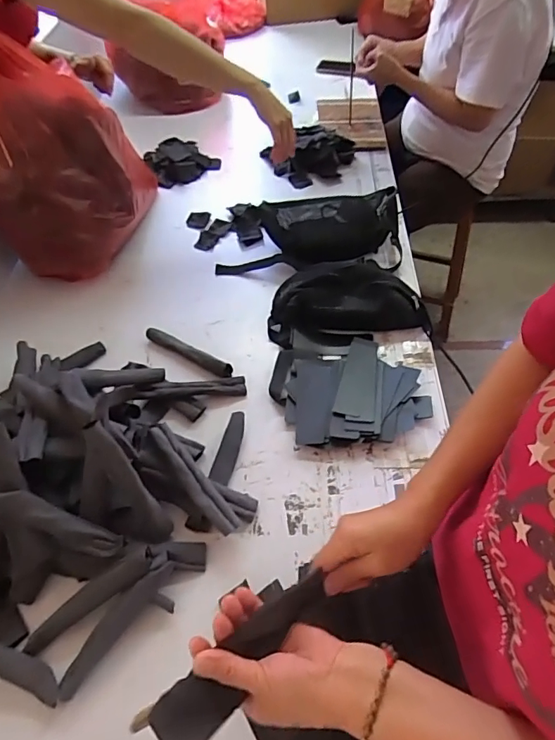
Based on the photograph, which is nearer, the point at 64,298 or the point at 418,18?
the point at 64,298

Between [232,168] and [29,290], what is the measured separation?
622 mm

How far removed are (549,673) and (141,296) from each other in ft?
2.909

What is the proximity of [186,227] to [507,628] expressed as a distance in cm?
103.6

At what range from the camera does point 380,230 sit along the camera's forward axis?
102.2 centimetres

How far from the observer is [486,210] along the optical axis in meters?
2.068

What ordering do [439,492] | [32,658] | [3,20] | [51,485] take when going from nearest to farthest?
[439,492]
[32,658]
[51,485]
[3,20]

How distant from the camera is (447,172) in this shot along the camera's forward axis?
1.262m

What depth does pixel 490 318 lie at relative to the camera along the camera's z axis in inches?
86.41

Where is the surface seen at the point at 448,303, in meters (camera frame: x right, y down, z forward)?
(0.627, -0.244, 1.720)

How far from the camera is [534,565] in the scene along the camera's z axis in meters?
0.295

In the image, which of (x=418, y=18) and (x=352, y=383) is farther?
(x=418, y=18)

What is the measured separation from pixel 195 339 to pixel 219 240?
30.7cm

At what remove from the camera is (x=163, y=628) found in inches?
24.39

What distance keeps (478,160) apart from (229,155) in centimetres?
64.8

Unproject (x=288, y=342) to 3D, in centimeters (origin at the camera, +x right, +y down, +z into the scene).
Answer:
(2.1, -5.0, 87.7)

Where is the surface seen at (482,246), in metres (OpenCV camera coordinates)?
(0.931, -0.560, 2.121)

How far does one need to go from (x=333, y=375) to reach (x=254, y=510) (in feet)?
0.856

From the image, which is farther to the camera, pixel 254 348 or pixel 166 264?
pixel 166 264

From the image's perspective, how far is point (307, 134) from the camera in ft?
4.015

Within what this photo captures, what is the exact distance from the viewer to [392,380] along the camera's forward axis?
803 millimetres

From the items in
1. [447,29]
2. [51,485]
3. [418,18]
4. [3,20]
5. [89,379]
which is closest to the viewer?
[51,485]

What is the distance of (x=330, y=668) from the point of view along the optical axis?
382mm
